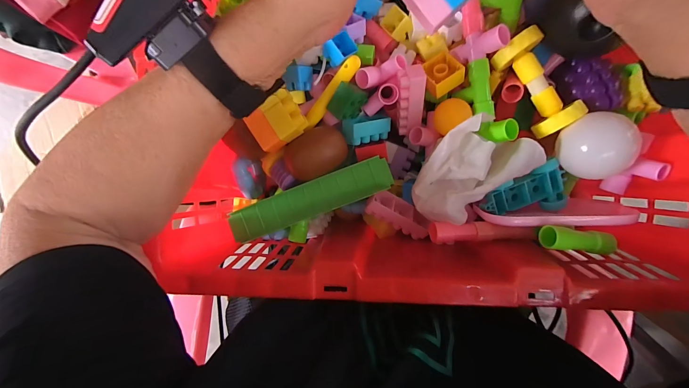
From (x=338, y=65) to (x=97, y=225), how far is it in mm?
237

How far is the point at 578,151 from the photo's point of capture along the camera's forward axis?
26.7 centimetres

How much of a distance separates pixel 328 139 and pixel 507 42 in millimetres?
182

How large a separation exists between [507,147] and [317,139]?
18.5 centimetres

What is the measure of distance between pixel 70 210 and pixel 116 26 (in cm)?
11.3

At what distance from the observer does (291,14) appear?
0.180 m

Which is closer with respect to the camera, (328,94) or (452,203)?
(452,203)

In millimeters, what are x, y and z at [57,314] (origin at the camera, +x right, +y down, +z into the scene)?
(-239, 100, 252)

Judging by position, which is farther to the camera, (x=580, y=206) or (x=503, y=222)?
(x=580, y=206)

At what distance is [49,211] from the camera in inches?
7.24

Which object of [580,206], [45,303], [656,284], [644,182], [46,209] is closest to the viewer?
[46,209]

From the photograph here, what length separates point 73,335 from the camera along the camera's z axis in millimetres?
267

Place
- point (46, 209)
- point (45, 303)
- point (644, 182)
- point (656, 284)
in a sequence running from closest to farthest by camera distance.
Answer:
1. point (46, 209)
2. point (656, 284)
3. point (45, 303)
4. point (644, 182)

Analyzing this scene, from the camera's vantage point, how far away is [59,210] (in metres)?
0.185

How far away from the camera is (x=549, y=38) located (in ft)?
0.919

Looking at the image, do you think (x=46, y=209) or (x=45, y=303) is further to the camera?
(x=45, y=303)

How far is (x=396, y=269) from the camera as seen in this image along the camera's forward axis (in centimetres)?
26.5

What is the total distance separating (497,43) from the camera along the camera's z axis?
0.266 meters

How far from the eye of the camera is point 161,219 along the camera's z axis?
22.7cm

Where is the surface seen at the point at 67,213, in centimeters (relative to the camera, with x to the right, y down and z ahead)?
(-17.1, 1.2, 18.7)

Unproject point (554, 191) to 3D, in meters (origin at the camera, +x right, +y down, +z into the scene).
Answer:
(0.205, -0.003, 0.295)

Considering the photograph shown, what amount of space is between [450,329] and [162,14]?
0.296 m

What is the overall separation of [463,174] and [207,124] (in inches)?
8.26
